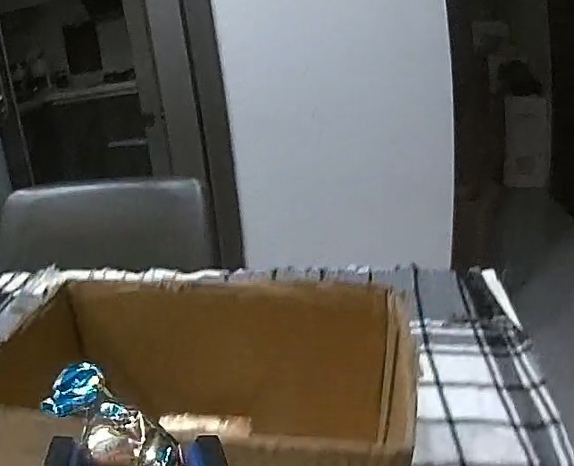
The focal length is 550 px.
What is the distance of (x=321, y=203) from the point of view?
149.7cm

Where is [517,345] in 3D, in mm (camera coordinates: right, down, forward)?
(246, 105, 533)

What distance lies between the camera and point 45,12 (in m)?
3.485

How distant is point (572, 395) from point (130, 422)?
5.842 ft

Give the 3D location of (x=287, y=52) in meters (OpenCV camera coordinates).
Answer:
(0.018, -0.457, 1.355)

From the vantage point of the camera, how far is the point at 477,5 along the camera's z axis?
3327 millimetres

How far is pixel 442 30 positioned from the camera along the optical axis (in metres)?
1.299

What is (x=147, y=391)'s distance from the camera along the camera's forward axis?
0.390 m

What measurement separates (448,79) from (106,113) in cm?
263.8

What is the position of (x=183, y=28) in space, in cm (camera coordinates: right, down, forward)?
(-25.3, -56.3, 141.5)

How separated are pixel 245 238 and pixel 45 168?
101.76 inches

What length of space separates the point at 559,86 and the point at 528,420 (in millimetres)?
3181

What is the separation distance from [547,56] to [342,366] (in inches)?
135.46

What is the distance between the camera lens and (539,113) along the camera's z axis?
317.4cm

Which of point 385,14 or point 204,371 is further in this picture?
point 385,14

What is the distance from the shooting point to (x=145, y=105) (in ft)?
5.556

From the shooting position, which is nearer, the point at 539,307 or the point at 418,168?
the point at 418,168

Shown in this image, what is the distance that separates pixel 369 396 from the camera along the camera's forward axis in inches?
14.43

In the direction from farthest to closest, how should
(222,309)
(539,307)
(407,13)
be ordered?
(539,307) > (407,13) > (222,309)

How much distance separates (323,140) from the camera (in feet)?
4.699

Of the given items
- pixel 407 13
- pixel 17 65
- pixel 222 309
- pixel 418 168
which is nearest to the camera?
pixel 222 309
